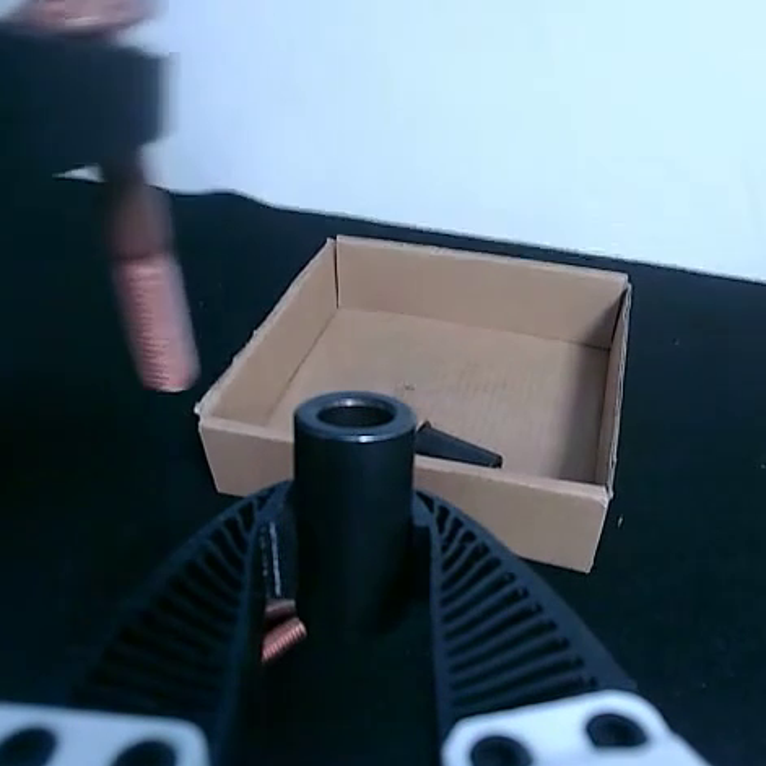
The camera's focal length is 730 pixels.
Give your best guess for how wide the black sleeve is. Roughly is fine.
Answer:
approximately 18 mm
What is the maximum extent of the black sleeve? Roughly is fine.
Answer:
approximately 39 mm
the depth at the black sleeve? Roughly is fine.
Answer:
approximately 110 mm
